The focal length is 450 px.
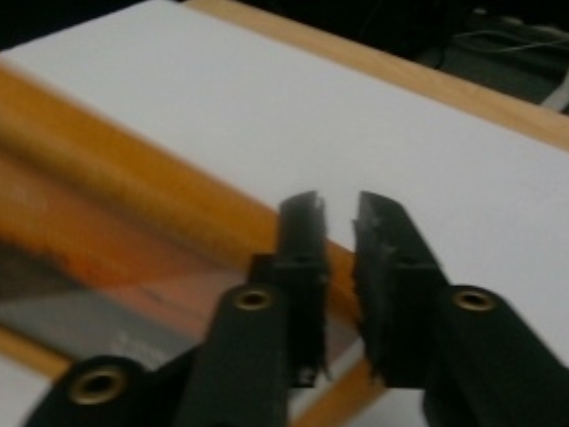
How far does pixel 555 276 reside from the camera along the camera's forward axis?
0.904 ft

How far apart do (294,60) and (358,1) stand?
1.30 metres

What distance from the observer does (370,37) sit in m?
1.70

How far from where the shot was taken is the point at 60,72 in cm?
47.9

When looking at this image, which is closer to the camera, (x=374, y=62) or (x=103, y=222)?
(x=103, y=222)

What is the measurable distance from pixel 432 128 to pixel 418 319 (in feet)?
1.14

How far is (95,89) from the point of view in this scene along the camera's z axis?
454 mm

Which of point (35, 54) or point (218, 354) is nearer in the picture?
point (218, 354)

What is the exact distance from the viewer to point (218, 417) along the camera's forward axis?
0.153 ft

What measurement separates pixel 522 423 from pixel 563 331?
24.8 centimetres

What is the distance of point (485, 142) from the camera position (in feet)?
1.22

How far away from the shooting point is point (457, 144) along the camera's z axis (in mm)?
372

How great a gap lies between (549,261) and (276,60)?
0.34 meters

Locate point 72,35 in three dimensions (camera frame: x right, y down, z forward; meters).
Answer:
(-0.259, -0.218, 0.547)

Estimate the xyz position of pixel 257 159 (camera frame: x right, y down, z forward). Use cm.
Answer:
(-2.2, -4.5, 36.6)

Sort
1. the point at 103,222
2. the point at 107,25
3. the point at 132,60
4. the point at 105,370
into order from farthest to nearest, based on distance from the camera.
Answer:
1. the point at 107,25
2. the point at 132,60
3. the point at 103,222
4. the point at 105,370

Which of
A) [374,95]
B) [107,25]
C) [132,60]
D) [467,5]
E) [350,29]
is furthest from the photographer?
[467,5]

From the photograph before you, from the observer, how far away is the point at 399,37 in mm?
1712

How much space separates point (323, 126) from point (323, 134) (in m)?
0.01

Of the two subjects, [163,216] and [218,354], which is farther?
[163,216]

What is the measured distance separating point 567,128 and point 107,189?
43.9 centimetres

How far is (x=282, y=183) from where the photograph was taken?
34.3cm

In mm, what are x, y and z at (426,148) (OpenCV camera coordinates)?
(118, -54, 369)
